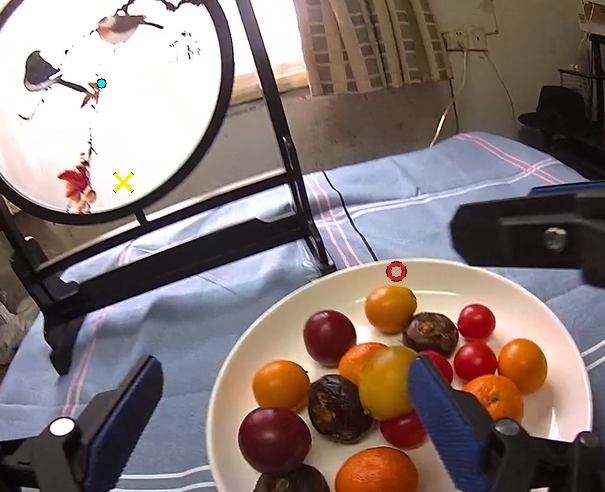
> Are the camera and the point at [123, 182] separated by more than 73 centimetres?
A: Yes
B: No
B
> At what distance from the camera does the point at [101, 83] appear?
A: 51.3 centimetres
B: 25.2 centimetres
B
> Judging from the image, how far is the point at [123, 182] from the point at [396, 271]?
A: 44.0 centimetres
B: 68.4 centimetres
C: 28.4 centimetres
C
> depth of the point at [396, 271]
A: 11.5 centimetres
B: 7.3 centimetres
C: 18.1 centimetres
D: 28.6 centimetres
D
